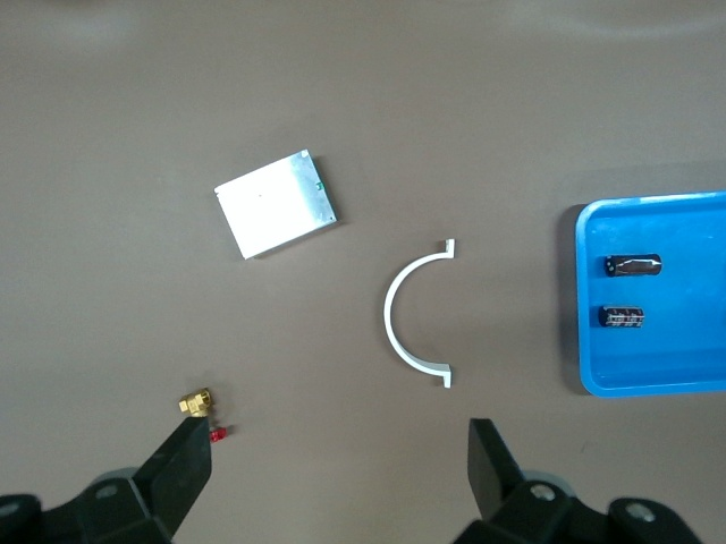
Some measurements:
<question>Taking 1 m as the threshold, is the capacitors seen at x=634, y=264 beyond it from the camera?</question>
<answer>Nope</answer>
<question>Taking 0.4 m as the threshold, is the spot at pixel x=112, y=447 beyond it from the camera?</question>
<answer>Yep</answer>
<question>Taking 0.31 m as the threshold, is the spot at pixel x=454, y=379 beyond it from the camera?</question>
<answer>Yep</answer>
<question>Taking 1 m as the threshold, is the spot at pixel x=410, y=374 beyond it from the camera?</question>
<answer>Nope</answer>
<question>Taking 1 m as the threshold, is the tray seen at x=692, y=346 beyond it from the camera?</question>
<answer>Nope</answer>
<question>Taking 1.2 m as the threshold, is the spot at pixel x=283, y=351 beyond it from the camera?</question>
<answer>Nope</answer>
